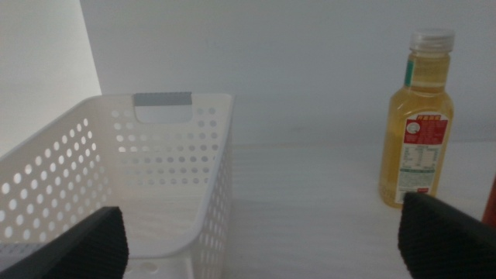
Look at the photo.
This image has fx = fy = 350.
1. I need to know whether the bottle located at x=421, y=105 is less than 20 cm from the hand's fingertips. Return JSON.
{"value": false}
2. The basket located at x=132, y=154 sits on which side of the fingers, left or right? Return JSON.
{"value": "left"}
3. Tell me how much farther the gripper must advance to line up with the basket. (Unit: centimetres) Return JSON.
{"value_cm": 32.3}
